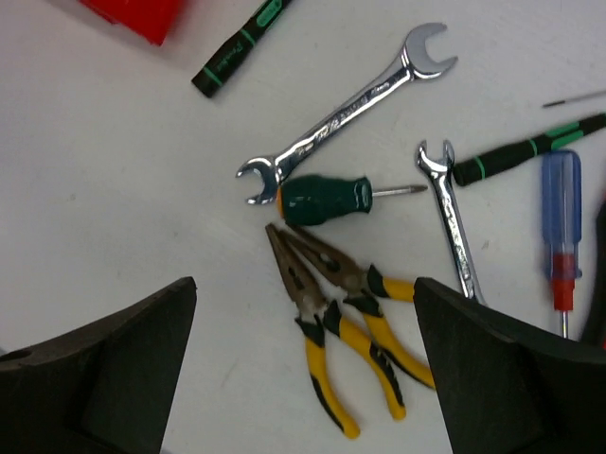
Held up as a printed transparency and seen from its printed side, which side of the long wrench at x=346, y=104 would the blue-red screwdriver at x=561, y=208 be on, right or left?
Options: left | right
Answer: right
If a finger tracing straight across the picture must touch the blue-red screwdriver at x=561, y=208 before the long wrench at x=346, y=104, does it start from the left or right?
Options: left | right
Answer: right
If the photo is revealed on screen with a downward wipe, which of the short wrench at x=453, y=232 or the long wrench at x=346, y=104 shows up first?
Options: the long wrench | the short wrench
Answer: the long wrench
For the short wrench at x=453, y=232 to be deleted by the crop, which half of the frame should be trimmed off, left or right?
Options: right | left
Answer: right
